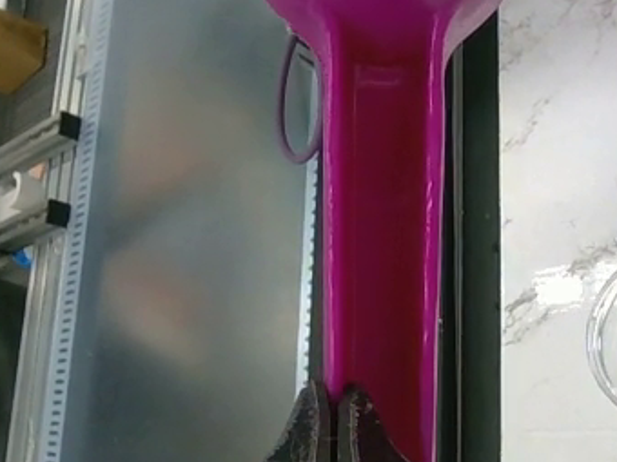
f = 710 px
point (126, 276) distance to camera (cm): 72.5
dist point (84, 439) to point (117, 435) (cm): 6.2
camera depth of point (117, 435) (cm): 66.9
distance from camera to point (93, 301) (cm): 76.0
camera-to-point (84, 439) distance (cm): 70.9
